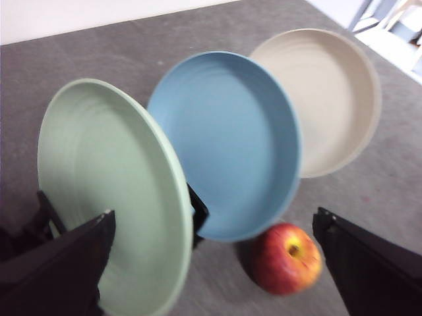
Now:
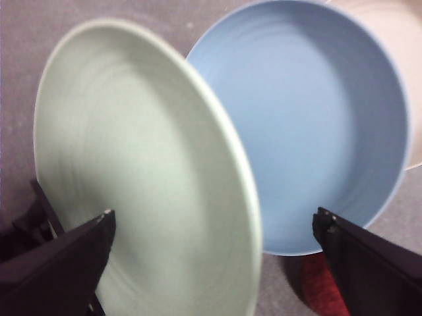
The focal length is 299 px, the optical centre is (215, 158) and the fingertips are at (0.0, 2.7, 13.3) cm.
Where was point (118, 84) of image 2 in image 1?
[100, 118]
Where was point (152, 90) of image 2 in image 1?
[124, 122]
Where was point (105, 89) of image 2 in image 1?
[90, 122]
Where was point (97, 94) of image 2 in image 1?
[84, 126]
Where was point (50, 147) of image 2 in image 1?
[50, 167]
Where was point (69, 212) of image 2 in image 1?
[67, 217]
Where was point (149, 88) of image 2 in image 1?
[121, 121]
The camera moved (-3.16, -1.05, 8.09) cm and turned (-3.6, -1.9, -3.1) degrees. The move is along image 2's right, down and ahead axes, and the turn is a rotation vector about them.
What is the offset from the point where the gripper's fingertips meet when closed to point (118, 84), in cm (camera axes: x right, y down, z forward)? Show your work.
In image 1: (100, 118)
Lens distortion: small
With the camera's turn undone = (100, 118) rotated by (3.6, 1.9, 3.1) degrees = (113, 93)
Shift in y = 93 − 84 = 9 px, too small to triangulate
Depth ≈ 19.2 cm
Right of the camera = (x − centre x) × depth / focal length = (118 − 215) × 19.2 / 299 = -6.2 cm
Down from the camera = (y − centre y) × depth / focal length = (84 − 158) × 19.2 / 299 = -4.8 cm
From the fingertips = (right, down, depth) − fingertips = (-6.2, -4.8, 19.2) − (0.0, 2.7, 13.3) = (-6.2, -7.5, 5.9) cm
Between the fingers? no
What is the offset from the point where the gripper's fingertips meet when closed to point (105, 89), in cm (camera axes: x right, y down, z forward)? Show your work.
In image 1: (90, 122)
Lens distortion: small
With the camera's turn undone = (90, 122) rotated by (3.6, 1.9, 3.1) degrees = (103, 97)
Shift in y = 97 − 89 = 8 px, too small to triangulate
Depth ≈ 20.0 cm
Right of the camera = (x − centre x) × depth / focal length = (105 − 215) × 20.0 / 299 = -7.4 cm
Down from the camera = (y − centre y) × depth / focal length = (89 − 158) × 20.0 / 299 = -4.6 cm
From the fingertips = (right, down, depth) − fingertips = (-7.4, -4.6, 20.0) − (0.0, 2.7, 13.3) = (-7.4, -7.3, 6.7) cm
Between the fingers? no
